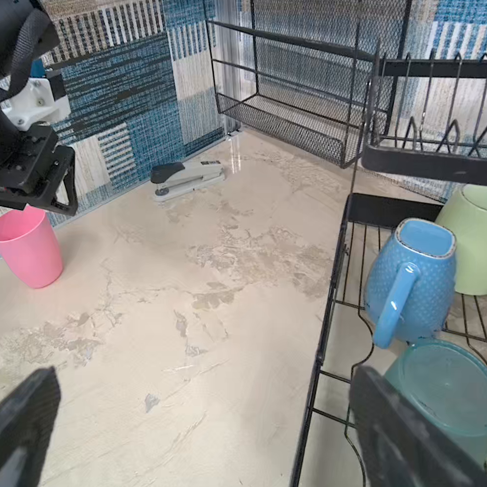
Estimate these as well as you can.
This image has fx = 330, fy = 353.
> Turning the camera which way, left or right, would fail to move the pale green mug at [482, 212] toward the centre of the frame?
left
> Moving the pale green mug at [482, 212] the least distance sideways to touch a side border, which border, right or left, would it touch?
right
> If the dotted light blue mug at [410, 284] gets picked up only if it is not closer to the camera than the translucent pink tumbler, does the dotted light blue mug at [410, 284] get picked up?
no
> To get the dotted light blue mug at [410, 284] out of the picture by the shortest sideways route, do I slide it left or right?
right
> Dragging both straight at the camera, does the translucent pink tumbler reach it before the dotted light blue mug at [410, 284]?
no
